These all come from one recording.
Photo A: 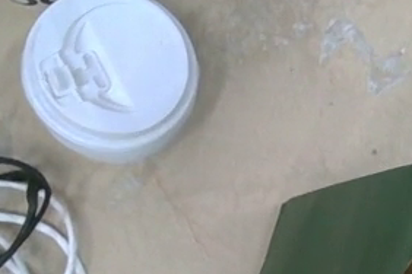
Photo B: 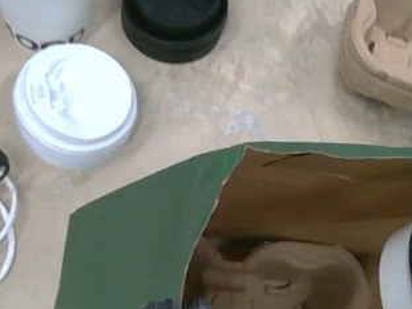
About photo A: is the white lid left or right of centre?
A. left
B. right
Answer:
A
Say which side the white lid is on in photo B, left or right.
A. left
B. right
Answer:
A
